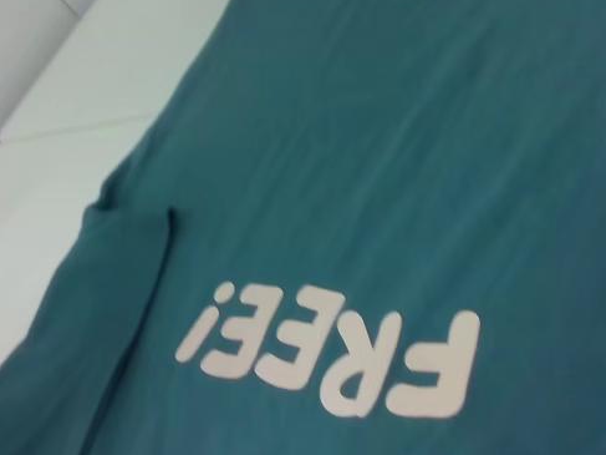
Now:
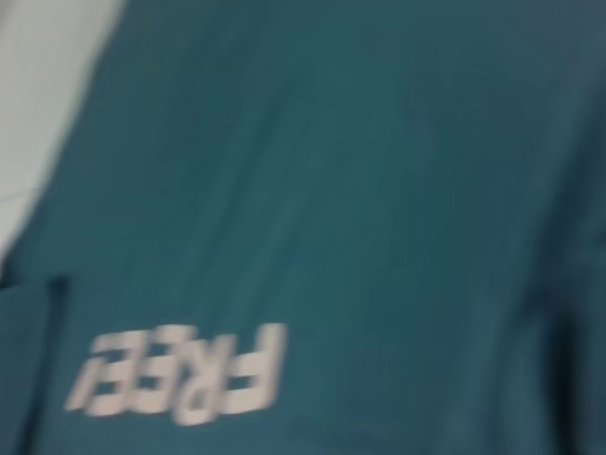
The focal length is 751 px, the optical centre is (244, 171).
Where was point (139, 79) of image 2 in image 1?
[301, 14]
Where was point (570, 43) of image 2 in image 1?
out of view
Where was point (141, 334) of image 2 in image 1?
[277, 292]
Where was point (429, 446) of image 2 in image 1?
out of view
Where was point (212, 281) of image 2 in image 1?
[380, 248]
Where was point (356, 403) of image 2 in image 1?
[595, 439]
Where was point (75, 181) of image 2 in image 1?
[209, 112]
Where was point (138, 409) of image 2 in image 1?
[268, 379]
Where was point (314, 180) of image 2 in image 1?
[540, 150]
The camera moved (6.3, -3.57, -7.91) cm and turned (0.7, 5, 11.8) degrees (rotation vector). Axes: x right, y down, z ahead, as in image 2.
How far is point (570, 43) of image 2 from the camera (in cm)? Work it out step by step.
Match in image 1: out of view, so can't triangulate
Depth ≈ 37.7 cm
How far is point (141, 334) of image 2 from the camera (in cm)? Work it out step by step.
Match in image 1: (277, 292)
Lens distortion: small
With the camera's turn undone = (277, 292) rotated by (-0.7, -5, -11.8) degrees = (237, 299)
Parallax in x = 237 − 141 = 96 px
Pixels from centre = 237 − 244 = -7 px
Depth = (focal length × move right − pixels from centre × move ahead) ÷ parallax = (751 × 6.3 − (-7) × (-7.91)) ÷ 96 = (4731.3 − 55.37) ÷ 96 = 4675.93 ÷ 96 = 48.7 cm
